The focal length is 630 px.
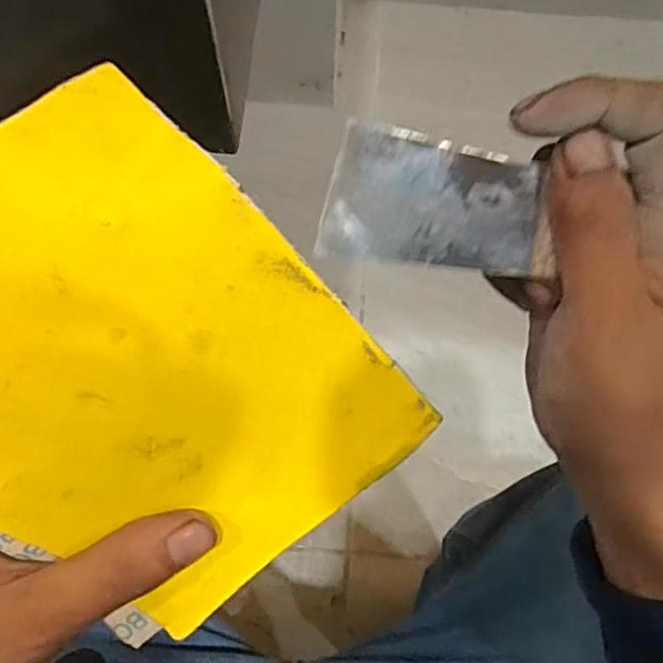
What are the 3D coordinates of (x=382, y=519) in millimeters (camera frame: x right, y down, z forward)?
(67, 248, 823)

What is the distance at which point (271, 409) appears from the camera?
0.670 ft

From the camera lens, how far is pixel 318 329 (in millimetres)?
196

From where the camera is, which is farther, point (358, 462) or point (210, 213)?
point (358, 462)

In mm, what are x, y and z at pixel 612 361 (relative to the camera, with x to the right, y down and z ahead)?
(85, 9, 188)

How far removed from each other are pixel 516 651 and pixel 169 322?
1.012ft

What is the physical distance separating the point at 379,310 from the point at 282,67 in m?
0.517

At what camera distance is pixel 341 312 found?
194mm

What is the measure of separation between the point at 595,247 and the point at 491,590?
0.937 feet

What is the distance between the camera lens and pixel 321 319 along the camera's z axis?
7.65 inches

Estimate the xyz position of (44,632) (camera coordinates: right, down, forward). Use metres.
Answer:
(-0.089, 0.093, 0.193)

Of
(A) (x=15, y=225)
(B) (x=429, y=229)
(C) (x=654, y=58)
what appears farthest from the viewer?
(C) (x=654, y=58)

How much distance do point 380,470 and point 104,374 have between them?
0.313 ft

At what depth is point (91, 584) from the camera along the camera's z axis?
19.6 cm

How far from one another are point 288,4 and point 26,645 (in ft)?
3.644

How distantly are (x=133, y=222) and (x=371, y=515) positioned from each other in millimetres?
713

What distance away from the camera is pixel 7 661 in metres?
0.193

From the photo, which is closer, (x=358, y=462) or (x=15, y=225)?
(x=15, y=225)

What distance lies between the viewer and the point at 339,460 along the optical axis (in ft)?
0.698

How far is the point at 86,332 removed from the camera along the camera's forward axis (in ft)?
0.594

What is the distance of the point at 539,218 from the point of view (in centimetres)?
20.0

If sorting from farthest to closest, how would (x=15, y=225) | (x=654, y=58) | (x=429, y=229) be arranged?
(x=654, y=58) → (x=429, y=229) → (x=15, y=225)
